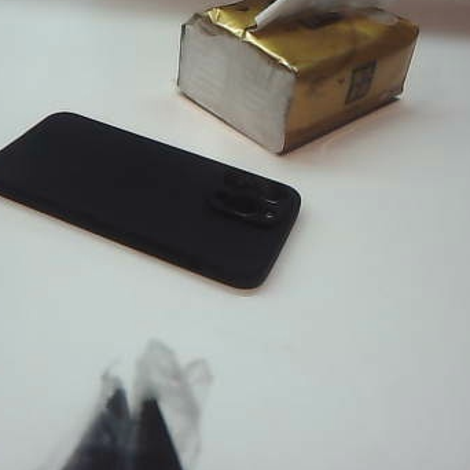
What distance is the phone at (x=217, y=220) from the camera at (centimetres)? The camera is 31.3 centimetres from the phone at (x=217, y=220).
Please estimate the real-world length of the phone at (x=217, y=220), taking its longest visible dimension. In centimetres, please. About 16.1 centimetres.
